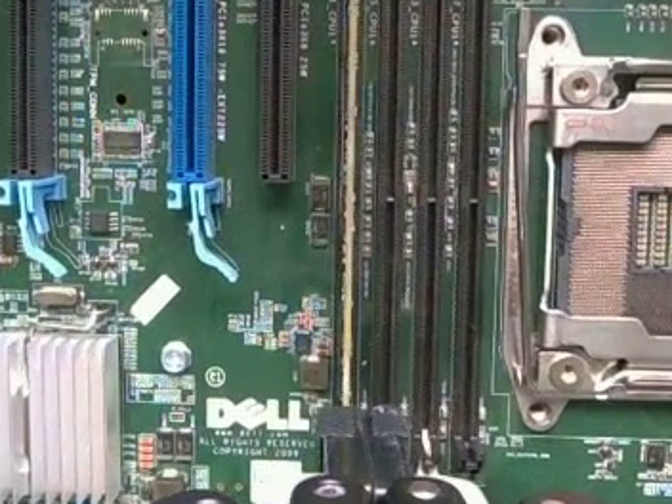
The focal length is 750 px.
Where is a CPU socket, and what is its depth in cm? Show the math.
Location: (661, 180)
Opposite edges: (660, 400), (666, 62)
Size in pixels = √((666 − 660)² + (400 − 62)²) = 338 px
Physical size ≈ 8.3 cm
Depth = focal length × physical size ÷ size in pixels = 750 × 8.3 ÷ 338 = 18.4 cm
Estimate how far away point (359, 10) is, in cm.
18.4
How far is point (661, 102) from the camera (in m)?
0.18
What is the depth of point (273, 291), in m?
0.19
